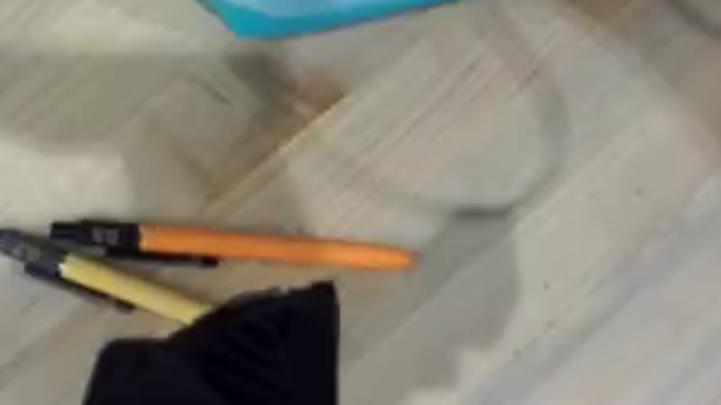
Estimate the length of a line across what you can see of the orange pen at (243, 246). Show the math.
True size ≈ 14.4 cm
Endpoints: (50, 235), (412, 256)
Size in pixels = √((412 − 50)² + (256 − 235)²) = 363 px
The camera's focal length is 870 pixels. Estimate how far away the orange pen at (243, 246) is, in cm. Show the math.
Distance = focal length × true size ÷ size in pixels = 870 × 14.4 ÷ 363 = 34.5 cm
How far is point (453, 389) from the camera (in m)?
0.39
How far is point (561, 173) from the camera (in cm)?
39.1
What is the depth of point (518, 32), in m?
0.38
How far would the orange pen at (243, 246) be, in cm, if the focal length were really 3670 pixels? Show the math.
Distance = focal length × true size ÷ size in pixels = 3670 × 14.4 ÷ 363 = 145.6 cm
